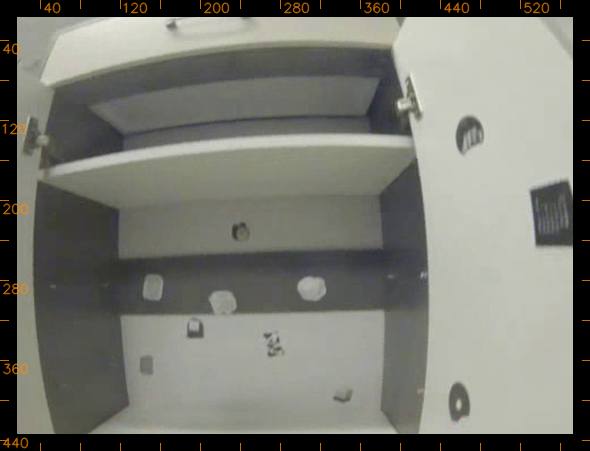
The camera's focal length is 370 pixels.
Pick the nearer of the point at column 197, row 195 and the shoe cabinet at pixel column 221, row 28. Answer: the shoe cabinet at pixel column 221, row 28
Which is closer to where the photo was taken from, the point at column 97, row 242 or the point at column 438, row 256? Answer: the point at column 438, row 256
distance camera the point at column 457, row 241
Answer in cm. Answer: 30.3 centimeters
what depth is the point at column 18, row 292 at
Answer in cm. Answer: 32.7 centimeters
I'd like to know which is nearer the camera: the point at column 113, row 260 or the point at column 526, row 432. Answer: the point at column 526, row 432
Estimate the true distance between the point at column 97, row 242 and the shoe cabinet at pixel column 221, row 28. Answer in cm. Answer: 43.3 centimeters
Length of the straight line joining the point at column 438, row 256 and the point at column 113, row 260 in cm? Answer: 54.6 centimeters
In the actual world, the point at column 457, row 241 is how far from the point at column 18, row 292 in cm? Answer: 46.5 centimeters
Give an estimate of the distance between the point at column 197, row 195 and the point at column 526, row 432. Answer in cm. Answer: 58.0 centimeters
